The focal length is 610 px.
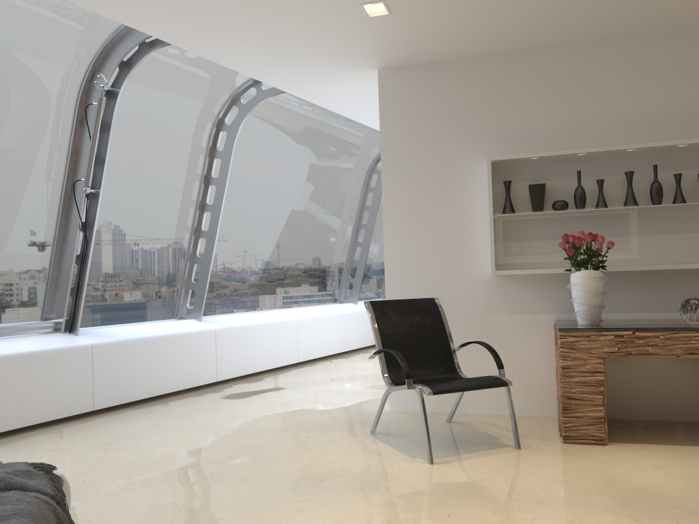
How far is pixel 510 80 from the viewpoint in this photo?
484 cm

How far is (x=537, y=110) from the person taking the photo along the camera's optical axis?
477 centimetres

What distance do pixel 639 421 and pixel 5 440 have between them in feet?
15.4

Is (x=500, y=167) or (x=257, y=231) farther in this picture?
(x=257, y=231)

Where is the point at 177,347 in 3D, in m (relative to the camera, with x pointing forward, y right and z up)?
(6.10, -1.74, -0.86)

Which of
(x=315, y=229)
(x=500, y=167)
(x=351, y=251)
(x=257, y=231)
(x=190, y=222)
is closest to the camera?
(x=500, y=167)

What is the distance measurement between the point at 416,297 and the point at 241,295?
327cm

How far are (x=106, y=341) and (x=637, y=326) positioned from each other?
14.1ft

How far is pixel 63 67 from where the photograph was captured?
194 inches

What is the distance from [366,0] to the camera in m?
3.87

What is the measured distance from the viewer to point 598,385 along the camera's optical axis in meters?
3.90

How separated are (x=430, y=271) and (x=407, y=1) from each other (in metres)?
2.09

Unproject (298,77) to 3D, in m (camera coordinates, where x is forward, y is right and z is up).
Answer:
(5.30, -0.45, 1.62)

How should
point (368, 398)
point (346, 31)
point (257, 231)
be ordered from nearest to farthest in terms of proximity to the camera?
point (346, 31), point (368, 398), point (257, 231)

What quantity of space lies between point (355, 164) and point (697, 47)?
17.4ft

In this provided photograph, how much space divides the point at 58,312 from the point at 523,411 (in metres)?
4.05

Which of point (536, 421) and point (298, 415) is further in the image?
point (298, 415)

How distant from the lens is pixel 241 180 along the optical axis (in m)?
7.15

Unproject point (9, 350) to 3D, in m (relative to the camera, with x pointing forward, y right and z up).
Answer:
(4.70, -2.64, -0.69)

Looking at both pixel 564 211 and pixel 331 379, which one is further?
pixel 331 379

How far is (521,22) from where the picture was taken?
14.1 feet

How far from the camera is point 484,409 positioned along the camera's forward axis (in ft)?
15.9

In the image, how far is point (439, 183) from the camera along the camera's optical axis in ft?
16.4
